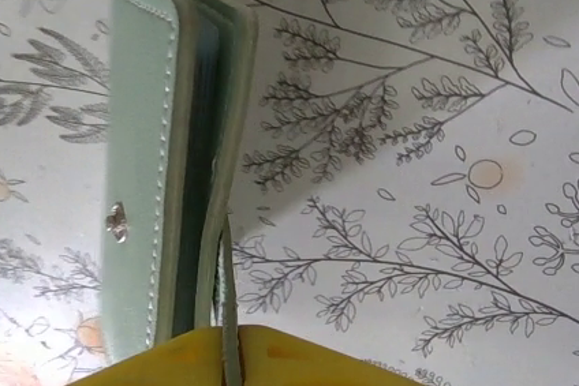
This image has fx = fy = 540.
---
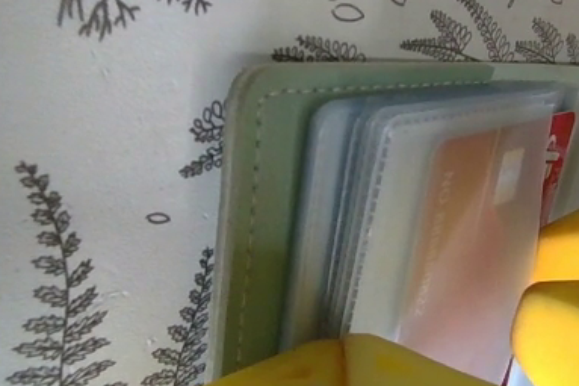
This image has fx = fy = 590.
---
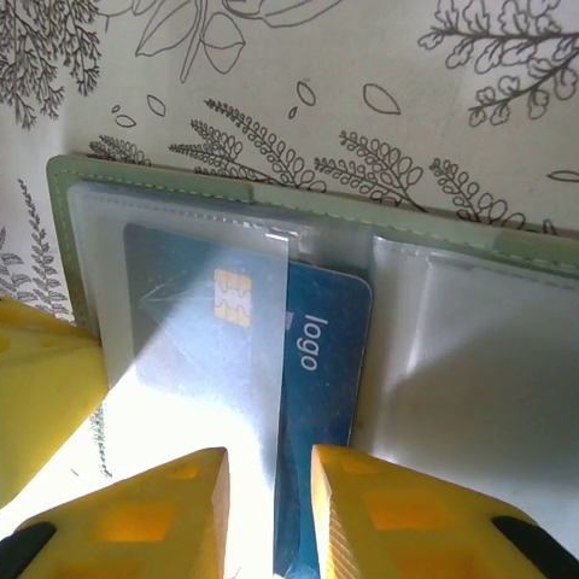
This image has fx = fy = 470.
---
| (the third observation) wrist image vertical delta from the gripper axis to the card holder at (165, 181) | 5.0 centimetres up |
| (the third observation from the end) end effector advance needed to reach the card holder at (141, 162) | 7.4 centimetres |
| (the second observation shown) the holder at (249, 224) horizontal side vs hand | left |
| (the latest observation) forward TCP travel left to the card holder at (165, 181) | 3.1 centimetres |
